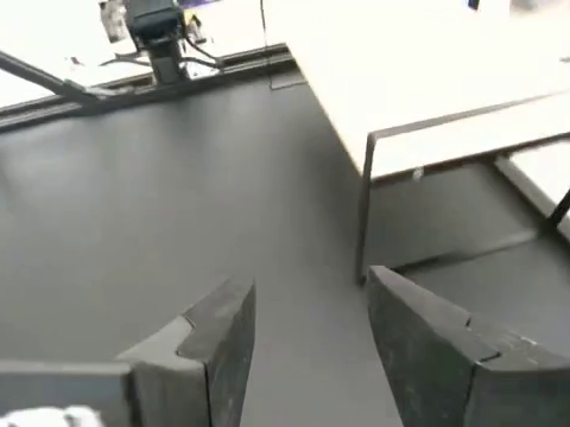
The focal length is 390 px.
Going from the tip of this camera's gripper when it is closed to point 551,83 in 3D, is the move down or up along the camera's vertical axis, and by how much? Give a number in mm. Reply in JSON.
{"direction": "up", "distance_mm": 123}

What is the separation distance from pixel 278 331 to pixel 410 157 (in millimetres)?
191

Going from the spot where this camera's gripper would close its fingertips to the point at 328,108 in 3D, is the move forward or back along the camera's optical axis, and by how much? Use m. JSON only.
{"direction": "forward", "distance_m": 0.215}

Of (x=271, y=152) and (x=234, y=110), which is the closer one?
(x=271, y=152)

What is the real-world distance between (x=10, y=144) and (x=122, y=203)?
0.940ft

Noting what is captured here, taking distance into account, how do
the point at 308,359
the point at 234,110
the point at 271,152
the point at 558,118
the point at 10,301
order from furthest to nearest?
the point at 234,110, the point at 271,152, the point at 10,301, the point at 308,359, the point at 558,118

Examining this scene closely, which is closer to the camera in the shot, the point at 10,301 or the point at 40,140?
the point at 10,301

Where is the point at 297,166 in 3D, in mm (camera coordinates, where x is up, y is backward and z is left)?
(61, -500, -16)

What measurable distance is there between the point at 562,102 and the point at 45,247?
1.745 feet

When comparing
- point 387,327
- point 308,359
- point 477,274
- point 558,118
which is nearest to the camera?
point 387,327

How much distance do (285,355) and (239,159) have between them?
0.913 feet

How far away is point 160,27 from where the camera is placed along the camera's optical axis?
57.7 centimetres

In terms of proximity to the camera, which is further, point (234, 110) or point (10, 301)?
point (234, 110)

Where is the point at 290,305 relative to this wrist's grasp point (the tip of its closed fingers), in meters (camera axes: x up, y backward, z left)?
(-0.069, -0.258, 0.002)

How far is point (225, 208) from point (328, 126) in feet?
0.658

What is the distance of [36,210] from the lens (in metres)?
0.492

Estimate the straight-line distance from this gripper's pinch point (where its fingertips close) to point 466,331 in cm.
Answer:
4.8

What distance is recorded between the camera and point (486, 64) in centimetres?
34.6

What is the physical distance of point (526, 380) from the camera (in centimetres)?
4.9

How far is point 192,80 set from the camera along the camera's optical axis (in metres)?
0.646

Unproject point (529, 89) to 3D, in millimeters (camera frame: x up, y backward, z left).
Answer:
(98, -308, -193)

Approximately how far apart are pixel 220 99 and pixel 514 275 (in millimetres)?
488

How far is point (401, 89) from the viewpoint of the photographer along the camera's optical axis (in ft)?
1.084

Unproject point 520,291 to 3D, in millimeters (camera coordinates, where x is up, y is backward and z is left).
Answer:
(-71, -354, -215)

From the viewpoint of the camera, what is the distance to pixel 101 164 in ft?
1.788

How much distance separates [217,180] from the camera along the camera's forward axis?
0.497m

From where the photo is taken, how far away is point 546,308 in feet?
1.115
